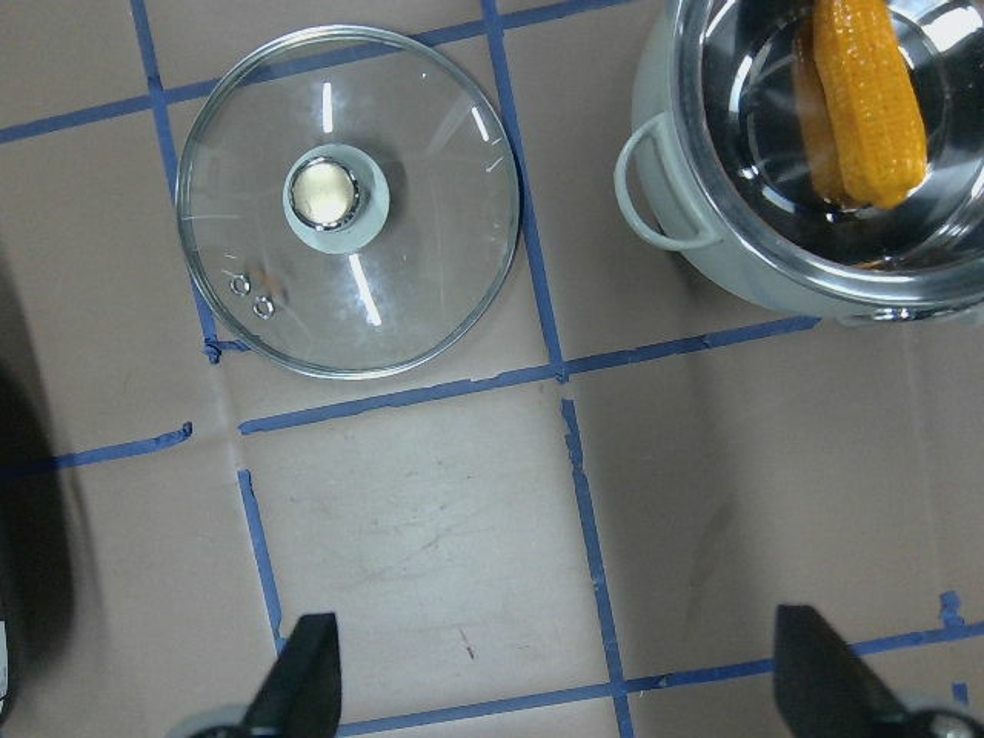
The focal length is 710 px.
Q: How far left or right should I steer the arm to line up with the lid at [349, 188]?
A) left by 10.3 cm
B) right by 10.3 cm
A: A
Q: Where does the corn at [877, 119] sit, left or right, with respect to the gripper?
A) right
B) left
A: A
Q: Which way, up or down in its own camera frame, should the end effector shift to point directly at the corn at [877, 119]?
A) down
B) up
A: B
Q: Would the hand remain short of the pot at [746, 145] following a 10 cm forward move along its axis?
A) No
B) Yes
A: B
